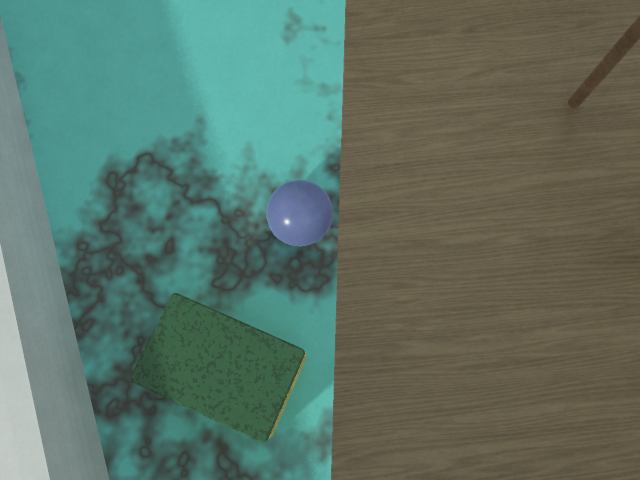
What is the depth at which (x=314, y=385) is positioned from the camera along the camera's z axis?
36.7cm

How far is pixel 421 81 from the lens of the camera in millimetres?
1327

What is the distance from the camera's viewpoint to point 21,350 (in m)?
0.30

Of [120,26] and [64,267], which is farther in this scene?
[120,26]

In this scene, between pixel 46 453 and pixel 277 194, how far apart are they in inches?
7.40

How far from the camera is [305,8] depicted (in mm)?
437

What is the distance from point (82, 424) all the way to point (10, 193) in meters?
0.14

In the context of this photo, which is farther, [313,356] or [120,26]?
[120,26]

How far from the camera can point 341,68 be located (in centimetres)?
42.4

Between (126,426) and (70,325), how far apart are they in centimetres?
7.4

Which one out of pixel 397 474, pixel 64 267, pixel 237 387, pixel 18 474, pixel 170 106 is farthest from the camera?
pixel 397 474

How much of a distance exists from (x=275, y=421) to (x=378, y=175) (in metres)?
0.99

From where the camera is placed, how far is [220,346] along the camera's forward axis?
0.34m

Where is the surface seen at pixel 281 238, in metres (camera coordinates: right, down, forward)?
(-0.024, -0.001, 0.366)

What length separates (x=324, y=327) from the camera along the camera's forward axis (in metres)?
0.38

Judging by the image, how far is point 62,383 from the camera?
1.095 ft

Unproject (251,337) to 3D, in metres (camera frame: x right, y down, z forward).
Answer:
(-0.040, 0.056, 0.336)
